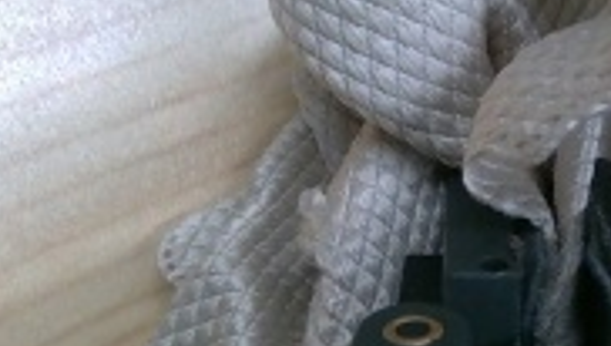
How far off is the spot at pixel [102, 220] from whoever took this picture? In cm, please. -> 12.2 cm
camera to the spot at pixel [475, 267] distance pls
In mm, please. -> 76 mm
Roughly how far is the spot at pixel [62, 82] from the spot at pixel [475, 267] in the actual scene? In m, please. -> 0.078 m
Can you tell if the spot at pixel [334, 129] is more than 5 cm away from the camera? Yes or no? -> yes
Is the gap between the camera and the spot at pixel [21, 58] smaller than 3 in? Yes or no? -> no
